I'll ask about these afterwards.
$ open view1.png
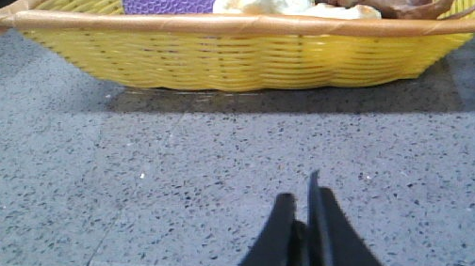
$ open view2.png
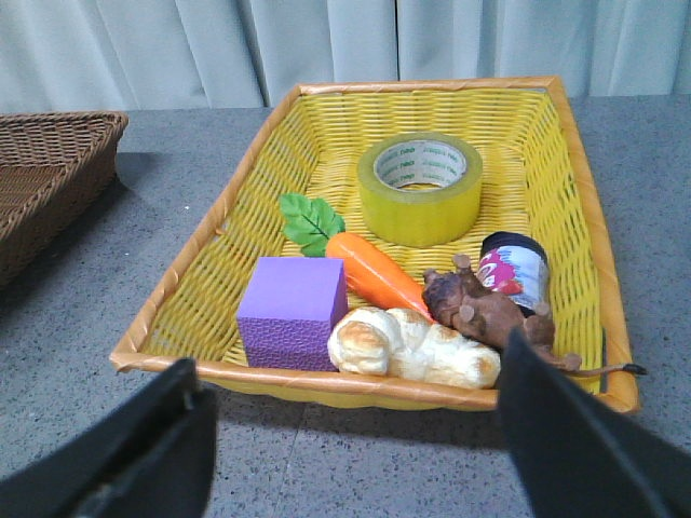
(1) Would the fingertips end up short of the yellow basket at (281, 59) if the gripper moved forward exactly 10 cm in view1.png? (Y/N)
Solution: Y
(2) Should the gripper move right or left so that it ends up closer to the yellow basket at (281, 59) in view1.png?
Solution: left
